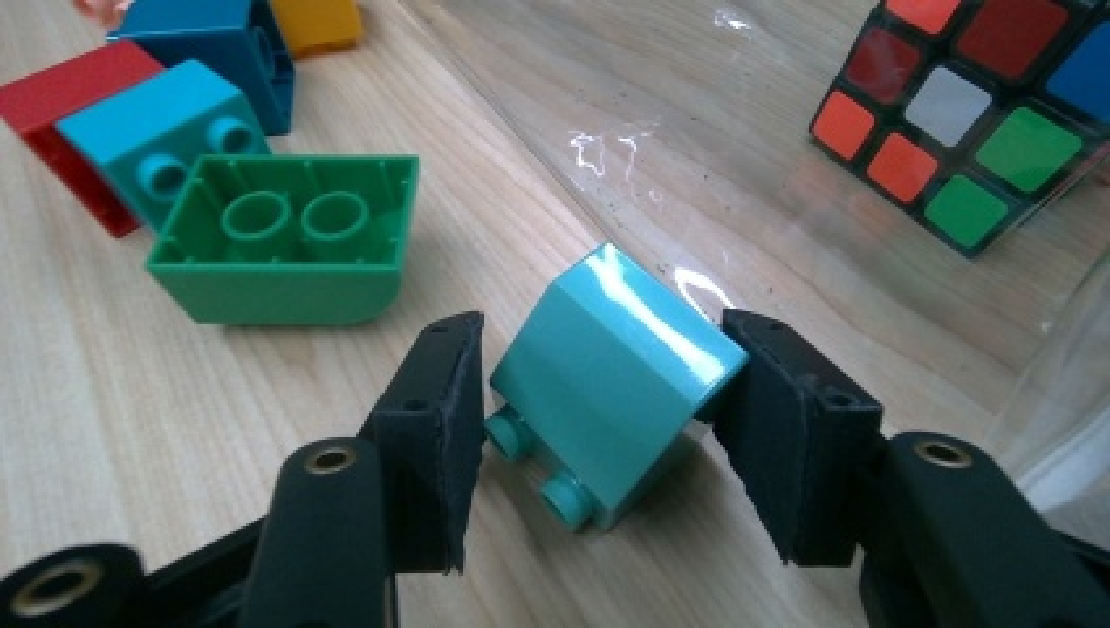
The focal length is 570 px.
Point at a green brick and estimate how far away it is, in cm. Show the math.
Location: (281, 236)
Opposite edges: (282, 155), (282, 323)
Apparent size = 323 - 155 = 168 px
Actual size: about 3.6 cm
Distance from the camera = focal length * actual size / apparent size = 570 * 3.6 / 168 = 12.2 cm
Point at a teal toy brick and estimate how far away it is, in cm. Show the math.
Location: (608, 380)
Opposite edges: (524, 326), (668, 448)
Apparent size = sqrt((668 - 524)^2 + (448 - 326)^2) = 189 px
Actual size: about 2.8 cm
Distance from the camera = focal length * actual size / apparent size = 570 * 2.8 / 189 = 8.4 cm
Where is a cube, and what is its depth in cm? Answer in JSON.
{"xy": [996, 105], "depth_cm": 12.2}
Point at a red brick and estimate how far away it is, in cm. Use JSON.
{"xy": [61, 100], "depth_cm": 12.0}
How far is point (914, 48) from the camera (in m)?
0.129
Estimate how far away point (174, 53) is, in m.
0.138
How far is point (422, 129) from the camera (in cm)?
16.5
